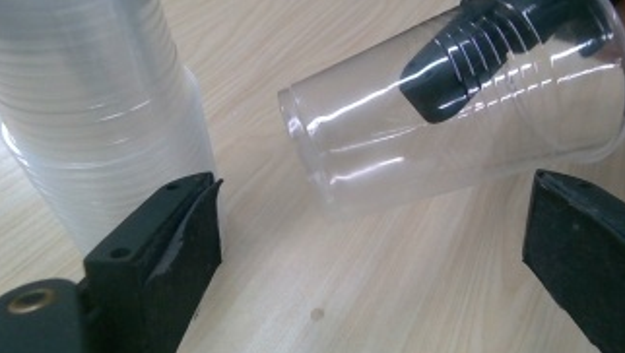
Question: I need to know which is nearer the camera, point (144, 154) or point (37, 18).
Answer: point (37, 18)

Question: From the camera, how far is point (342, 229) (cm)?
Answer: Close to 24.0 cm.

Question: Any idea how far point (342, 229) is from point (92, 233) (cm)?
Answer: Roughly 12.5 cm in a straight line.

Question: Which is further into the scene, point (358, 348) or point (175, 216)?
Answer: That's point (358, 348).

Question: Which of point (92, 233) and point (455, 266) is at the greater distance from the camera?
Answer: Looks like point (455, 266).

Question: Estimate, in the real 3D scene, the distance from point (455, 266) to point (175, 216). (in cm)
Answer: approx 18.3 cm

